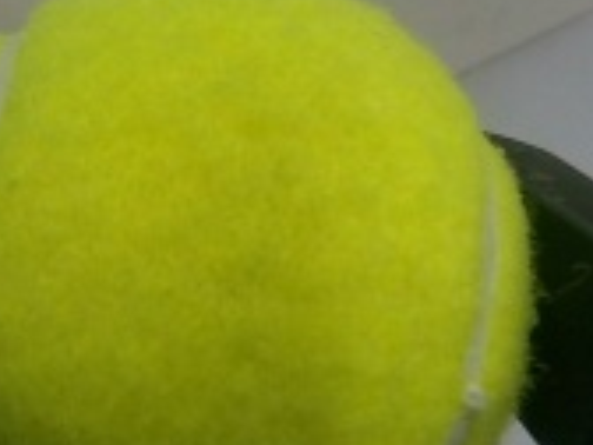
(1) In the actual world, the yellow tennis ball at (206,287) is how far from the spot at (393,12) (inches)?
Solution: 6.1 inches
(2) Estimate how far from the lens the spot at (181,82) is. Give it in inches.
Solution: 2.6 inches
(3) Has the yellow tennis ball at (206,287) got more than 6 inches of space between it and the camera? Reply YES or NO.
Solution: NO
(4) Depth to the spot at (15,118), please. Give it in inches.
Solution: 2.6 inches
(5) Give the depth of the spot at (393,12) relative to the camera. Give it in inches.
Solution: 8.0 inches
